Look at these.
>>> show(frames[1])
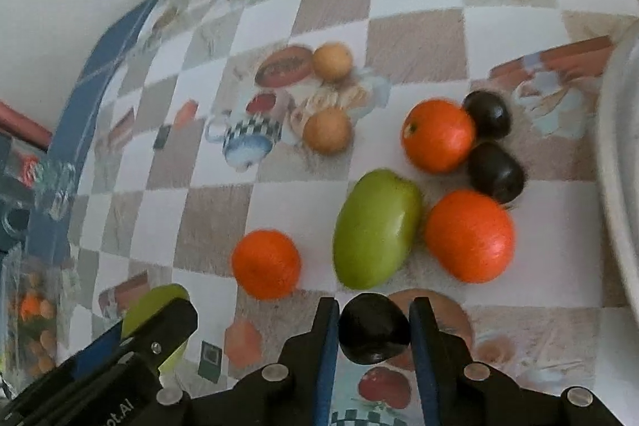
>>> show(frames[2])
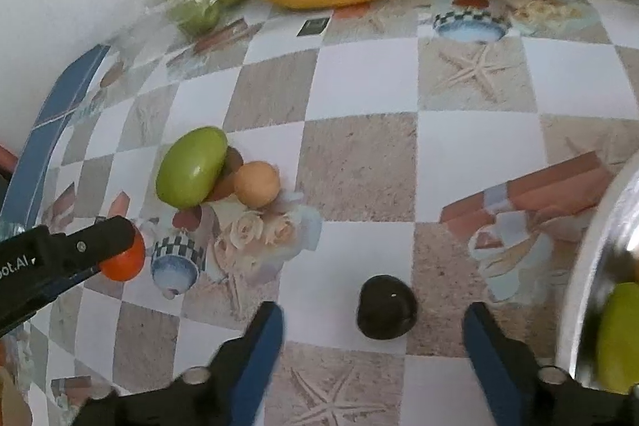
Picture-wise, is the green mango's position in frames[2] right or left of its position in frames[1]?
left
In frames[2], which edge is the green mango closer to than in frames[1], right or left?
left
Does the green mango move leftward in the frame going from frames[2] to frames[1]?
no
